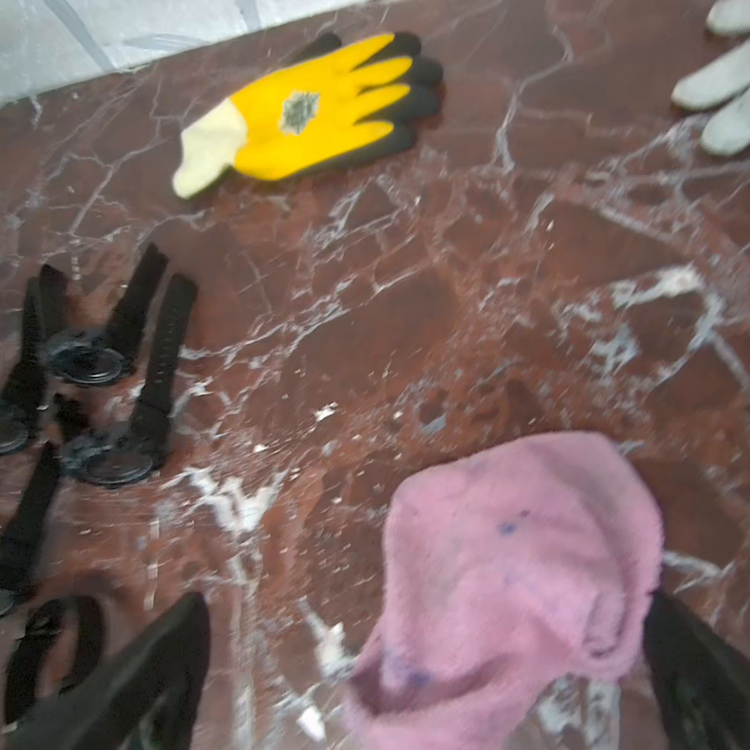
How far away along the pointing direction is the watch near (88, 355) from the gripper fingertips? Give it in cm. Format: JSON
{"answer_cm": 22.8}
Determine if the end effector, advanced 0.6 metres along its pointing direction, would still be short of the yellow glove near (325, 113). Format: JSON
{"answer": false}
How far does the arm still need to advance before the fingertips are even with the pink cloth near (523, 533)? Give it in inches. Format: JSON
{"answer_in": 3.7}
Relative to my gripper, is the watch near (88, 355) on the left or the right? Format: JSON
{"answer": "left"}
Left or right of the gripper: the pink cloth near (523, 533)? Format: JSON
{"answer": "right"}
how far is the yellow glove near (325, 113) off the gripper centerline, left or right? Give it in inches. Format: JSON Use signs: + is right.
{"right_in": -3.3}
